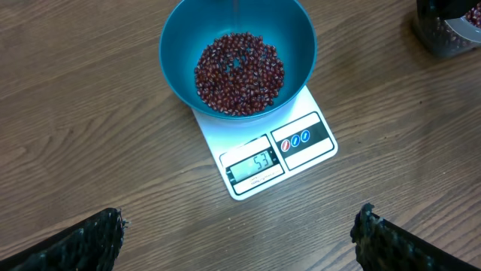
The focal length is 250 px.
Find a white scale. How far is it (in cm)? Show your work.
Position in the image: (267, 147)
Opposite edges: (213, 157), (319, 108)
Span in pixels = √((319 − 213)² + (157 − 108)²) = 117 px
Actual span ≈ 15.2 cm
Depth = focal length × actual span ÷ span in pixels = 250 × 15.2 ÷ 117 = 32.5 cm
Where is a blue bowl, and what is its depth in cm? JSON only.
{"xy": [203, 19], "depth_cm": 29.8}
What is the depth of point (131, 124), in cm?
34.8
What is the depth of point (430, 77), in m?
0.350
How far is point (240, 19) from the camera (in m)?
0.316
